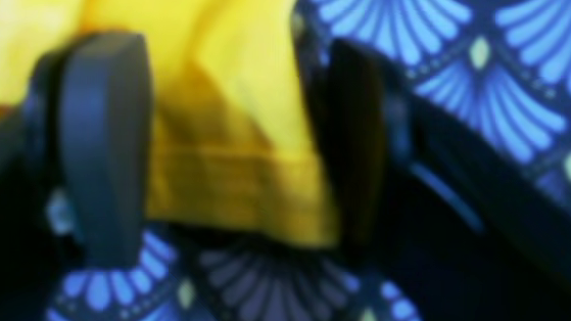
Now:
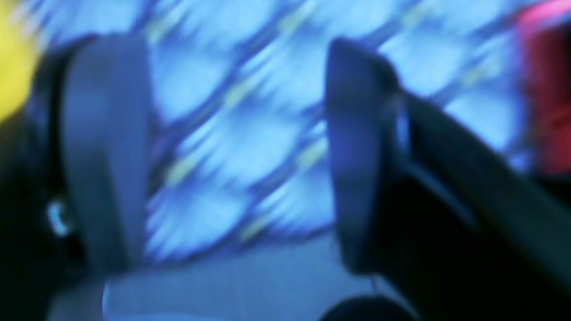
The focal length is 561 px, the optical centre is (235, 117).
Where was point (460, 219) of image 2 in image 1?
on the gripper
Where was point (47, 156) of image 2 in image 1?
on the gripper
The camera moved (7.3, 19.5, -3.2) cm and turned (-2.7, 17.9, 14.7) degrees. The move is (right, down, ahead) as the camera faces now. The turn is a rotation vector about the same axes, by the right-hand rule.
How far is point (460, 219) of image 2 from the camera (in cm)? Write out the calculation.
Same point in image 1: it moves with the camera, so can't triangulate
Depth by eye ≈ 7.4 cm
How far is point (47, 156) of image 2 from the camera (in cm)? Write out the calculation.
Same point in image 1: it moves with the camera, so can't triangulate
Depth by eye ≈ 8.6 cm
